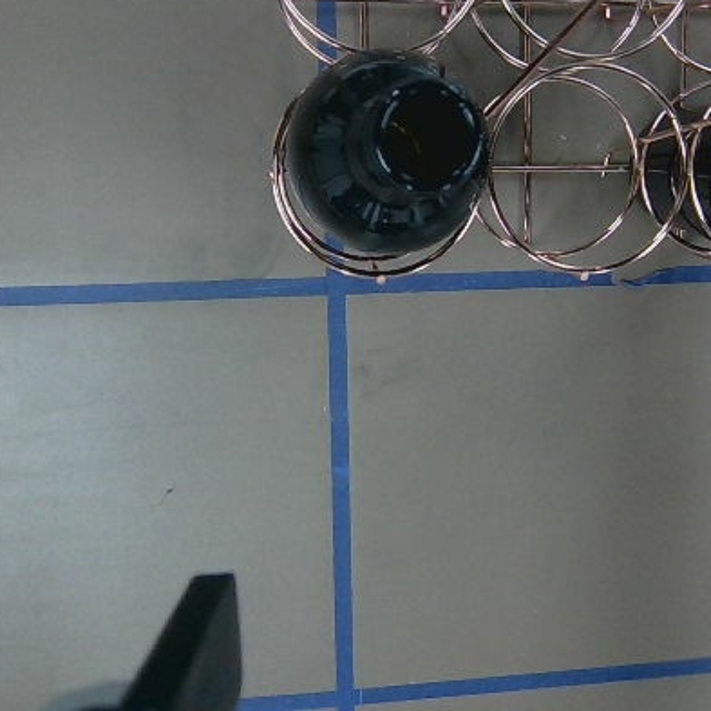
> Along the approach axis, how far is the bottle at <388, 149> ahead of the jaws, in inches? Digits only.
1.7
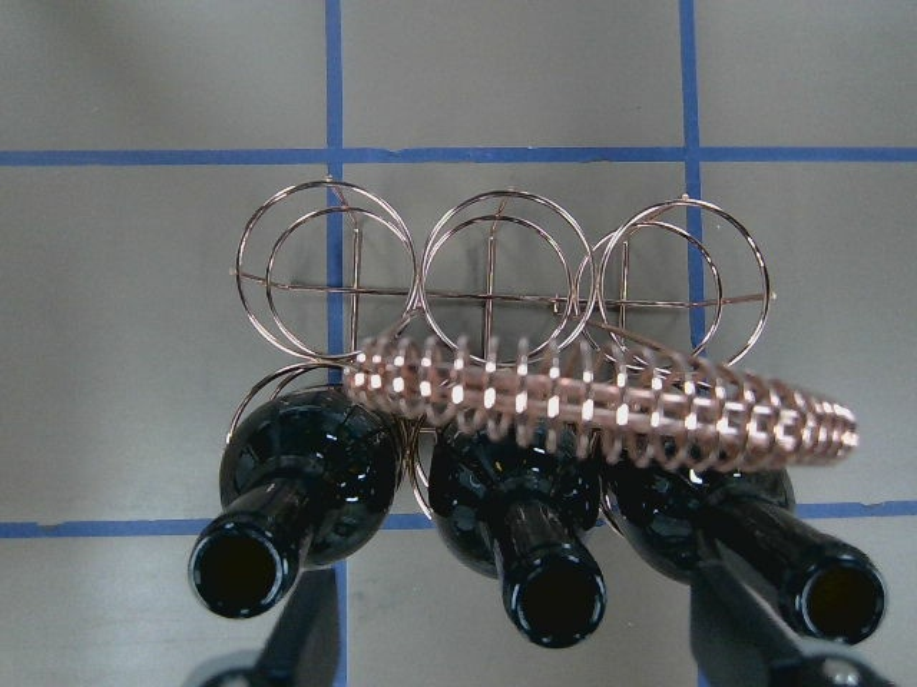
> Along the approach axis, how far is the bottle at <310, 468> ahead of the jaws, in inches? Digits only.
2.8
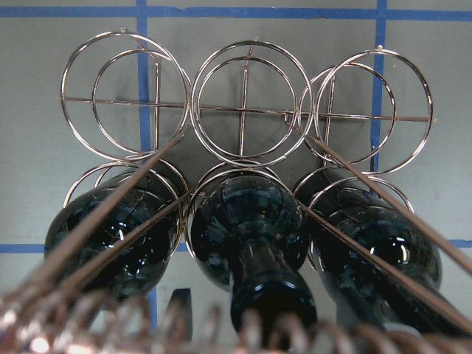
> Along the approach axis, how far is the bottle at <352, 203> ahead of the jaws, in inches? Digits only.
3.3
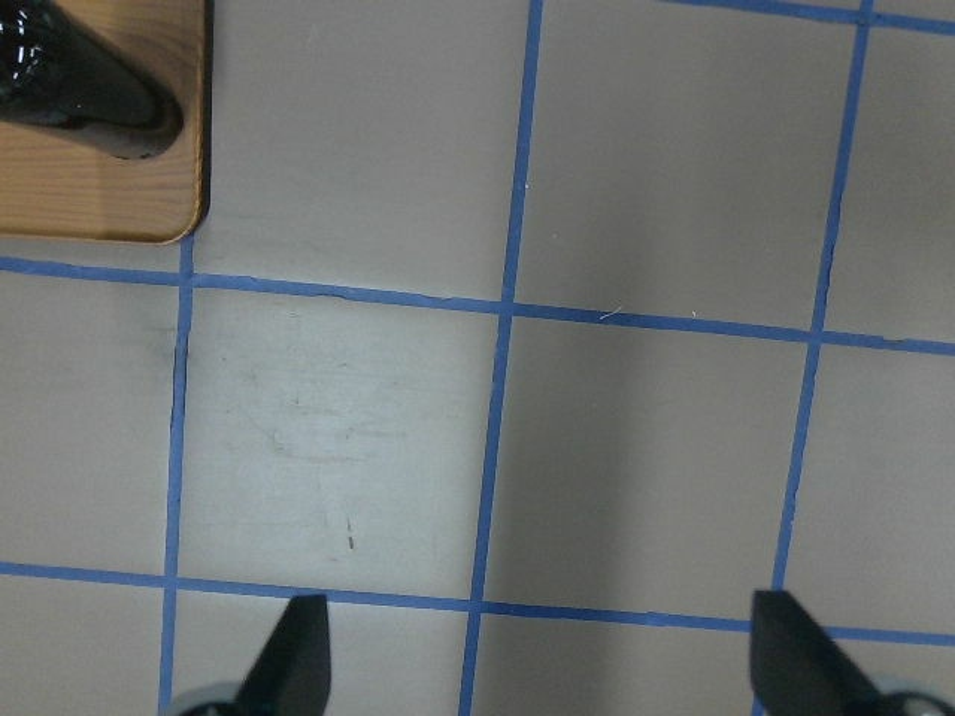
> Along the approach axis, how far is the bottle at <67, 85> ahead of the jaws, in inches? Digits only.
8.8
